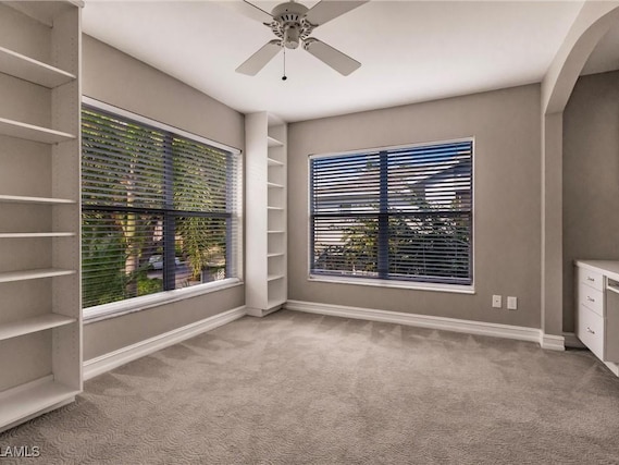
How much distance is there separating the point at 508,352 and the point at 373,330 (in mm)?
1305

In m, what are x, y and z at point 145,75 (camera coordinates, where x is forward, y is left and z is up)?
(3.15, 1.47, 1.40)

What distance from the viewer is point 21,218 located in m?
2.24

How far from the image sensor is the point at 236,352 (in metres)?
3.20

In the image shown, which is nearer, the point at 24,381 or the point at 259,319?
the point at 24,381

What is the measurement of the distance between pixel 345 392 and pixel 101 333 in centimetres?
196

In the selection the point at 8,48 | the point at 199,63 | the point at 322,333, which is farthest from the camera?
the point at 322,333

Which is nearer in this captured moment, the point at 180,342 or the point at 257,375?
the point at 257,375

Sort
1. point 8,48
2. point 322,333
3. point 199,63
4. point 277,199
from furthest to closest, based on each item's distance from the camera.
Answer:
point 277,199 → point 322,333 → point 199,63 → point 8,48

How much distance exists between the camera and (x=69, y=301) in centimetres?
229

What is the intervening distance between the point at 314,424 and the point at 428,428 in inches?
25.7

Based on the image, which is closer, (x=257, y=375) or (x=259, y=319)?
(x=257, y=375)

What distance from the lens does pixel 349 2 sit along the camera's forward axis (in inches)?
70.7

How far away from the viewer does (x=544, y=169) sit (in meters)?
3.34

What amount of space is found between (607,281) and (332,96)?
3.02m

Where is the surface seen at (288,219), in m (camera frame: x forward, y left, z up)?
(4.85, 0.28, 0.18)

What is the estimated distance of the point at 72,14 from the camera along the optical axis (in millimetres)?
2233

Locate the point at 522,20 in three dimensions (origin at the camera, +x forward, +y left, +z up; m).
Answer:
(2.45, -1.50, 1.50)

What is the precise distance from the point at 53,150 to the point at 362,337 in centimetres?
308

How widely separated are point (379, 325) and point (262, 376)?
71.5 inches

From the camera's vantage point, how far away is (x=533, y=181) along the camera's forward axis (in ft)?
11.5

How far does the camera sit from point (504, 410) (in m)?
2.20

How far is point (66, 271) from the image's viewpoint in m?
2.20
